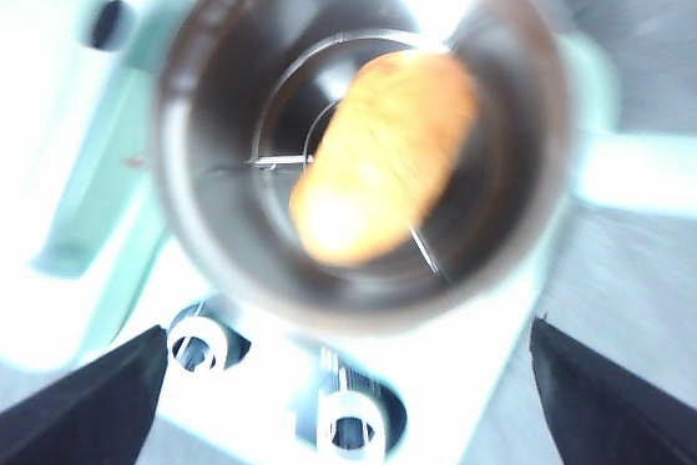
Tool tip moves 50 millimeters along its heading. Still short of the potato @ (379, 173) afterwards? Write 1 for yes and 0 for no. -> 1
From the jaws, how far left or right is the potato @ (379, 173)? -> 10 millimeters right.
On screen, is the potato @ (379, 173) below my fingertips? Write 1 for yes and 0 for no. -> 0.
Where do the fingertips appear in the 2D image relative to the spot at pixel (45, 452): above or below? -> Above.
